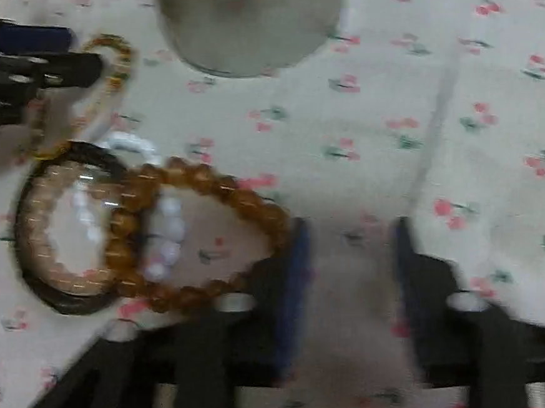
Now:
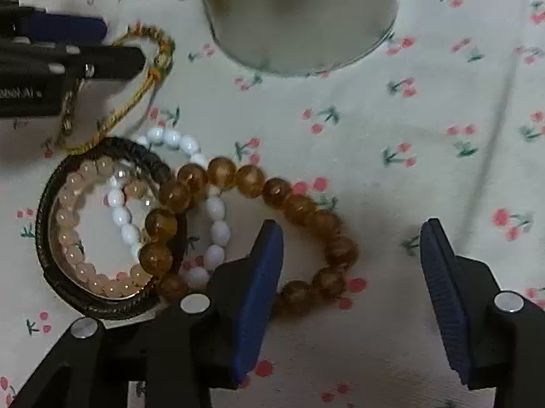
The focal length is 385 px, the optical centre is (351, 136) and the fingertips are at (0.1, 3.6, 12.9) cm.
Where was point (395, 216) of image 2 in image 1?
[337, 209]
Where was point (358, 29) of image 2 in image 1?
[304, 29]
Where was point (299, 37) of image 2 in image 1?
[247, 40]
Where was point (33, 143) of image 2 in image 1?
[5, 151]
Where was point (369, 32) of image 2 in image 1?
[316, 32]
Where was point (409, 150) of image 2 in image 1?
[351, 144]
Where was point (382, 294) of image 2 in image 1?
[325, 284]
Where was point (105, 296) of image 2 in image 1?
[72, 292]
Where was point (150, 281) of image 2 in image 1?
[113, 276]
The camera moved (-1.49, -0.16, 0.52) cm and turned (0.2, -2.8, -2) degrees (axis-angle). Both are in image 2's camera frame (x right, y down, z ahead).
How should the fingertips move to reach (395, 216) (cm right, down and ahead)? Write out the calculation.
Same point in image 1: (337, 209)
Lens distortion: small
Corrected for the turn = (337, 209) rotated by (-0.2, 2.8, 2) degrees = (353, 210)
Shift in x = 353 - 395 = -42 px
Pixels from centre = 353 - 351 = 2 px
Depth = (focal length * move right - pixels from centre * move ahead) / shift = (385 * (-1.49) - 2 * 0.52) / (-42) = (-573.65 - 1.04) / (-42) = -574.69 / (-42) = 13.7 cm
Right of the camera = (x - centre x) * depth / focal length = (395 - 351) * 13.7 / 385 = 1.6 cm
Down from the camera = (y - centre y) * depth / focal length = (216 - 136) * 13.7 / 385 = 2.8 cm
Offset = (right, down, depth) - fingertips = (1.6, 2.8, 13.7) - (0.1, 3.6, 12.9) = (1.5, -0.8, 0.8) cm
Is that point where the fingertips would close? maybe
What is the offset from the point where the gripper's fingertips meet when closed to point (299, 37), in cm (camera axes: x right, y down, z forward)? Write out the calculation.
Same point in image 1: (247, 40)
Lens distortion: too large to triangulate
Depth by eye: about 15.1 cm
Right of the camera = (x - centre x) * depth / focal length = (299 - 351) * 15.1 / 385 = -2.0 cm
Down from the camera = (y - centre y) * depth / focal length = (37 - 136) * 15.1 / 385 = -3.9 cm
Offset = (right, down, depth) - fingertips = (-2.0, -3.9, 15.1) - (0.1, 3.6, 12.9) = (-2.1, -7.5, 2.2) cm
Is that point where the fingertips would close? no
